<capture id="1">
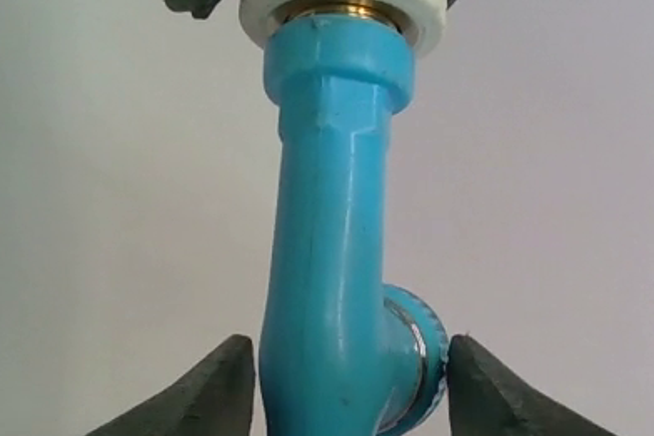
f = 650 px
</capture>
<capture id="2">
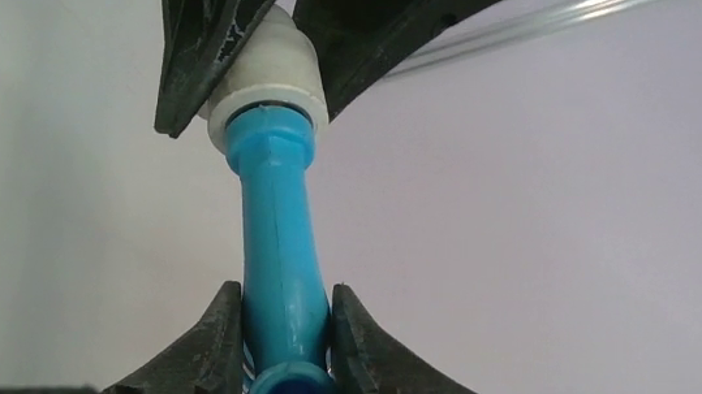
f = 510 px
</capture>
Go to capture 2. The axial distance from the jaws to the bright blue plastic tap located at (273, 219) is 0.3 inches.
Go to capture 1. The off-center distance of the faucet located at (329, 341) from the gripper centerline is 0.1 inches to the left.
